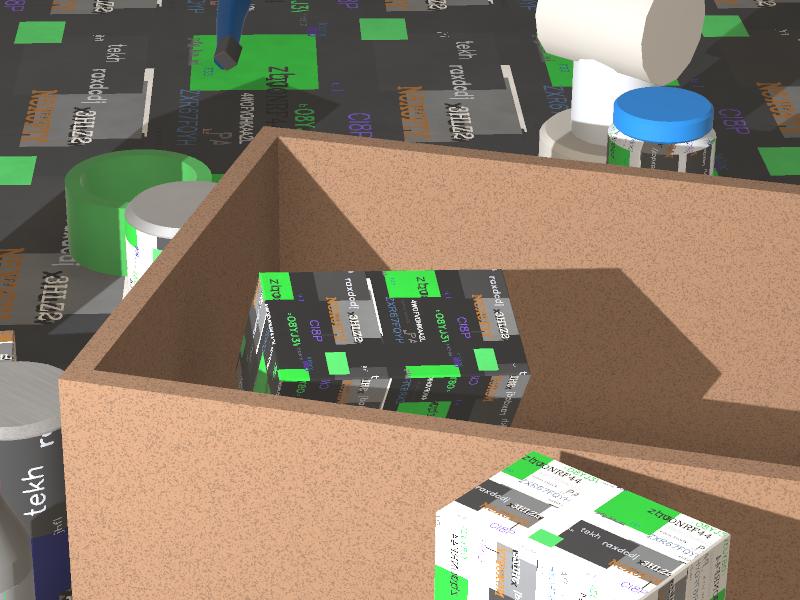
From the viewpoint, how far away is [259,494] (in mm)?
1025

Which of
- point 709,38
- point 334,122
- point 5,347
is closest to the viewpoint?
point 5,347

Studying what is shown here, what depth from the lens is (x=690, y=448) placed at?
1293mm

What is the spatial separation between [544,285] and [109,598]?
0.325 metres

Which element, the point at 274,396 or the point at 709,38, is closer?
the point at 274,396

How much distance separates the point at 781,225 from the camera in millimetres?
1220

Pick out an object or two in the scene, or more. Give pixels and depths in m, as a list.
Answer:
- box (388,342): 1.119 m

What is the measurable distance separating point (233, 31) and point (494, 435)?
1.468ft

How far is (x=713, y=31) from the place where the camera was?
191.3cm

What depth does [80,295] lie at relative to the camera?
147.4cm

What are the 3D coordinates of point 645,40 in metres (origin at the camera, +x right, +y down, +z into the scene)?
(0.163, -0.172, 1.547)

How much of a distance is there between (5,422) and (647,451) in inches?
12.67

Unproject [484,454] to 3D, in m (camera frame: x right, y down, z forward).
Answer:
(0.036, 0.065, 0.987)

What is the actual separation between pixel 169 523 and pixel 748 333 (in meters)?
0.367

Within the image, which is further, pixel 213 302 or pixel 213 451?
pixel 213 302

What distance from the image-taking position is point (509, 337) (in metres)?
1.137

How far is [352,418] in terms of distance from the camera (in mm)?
997

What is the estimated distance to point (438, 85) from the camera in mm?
1800
